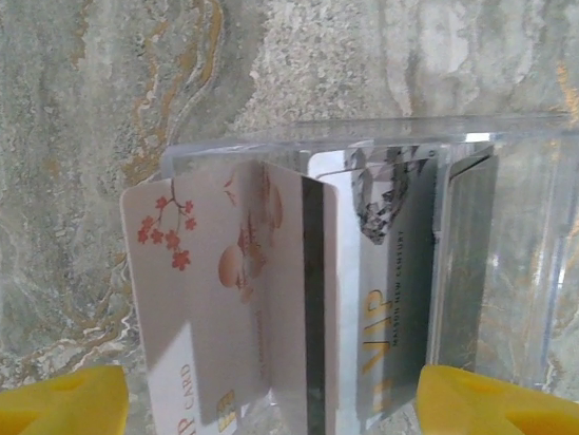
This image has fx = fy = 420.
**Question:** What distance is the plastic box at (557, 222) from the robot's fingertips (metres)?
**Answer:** approx 0.121 m

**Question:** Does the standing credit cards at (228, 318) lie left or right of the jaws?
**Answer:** Left, that's it.

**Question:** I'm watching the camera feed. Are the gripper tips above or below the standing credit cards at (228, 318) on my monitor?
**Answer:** In the picture, the gripper tips are below the standing credit cards at (228, 318).

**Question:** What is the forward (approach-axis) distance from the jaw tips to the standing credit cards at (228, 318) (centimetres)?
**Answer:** That'd be 2.6 cm.

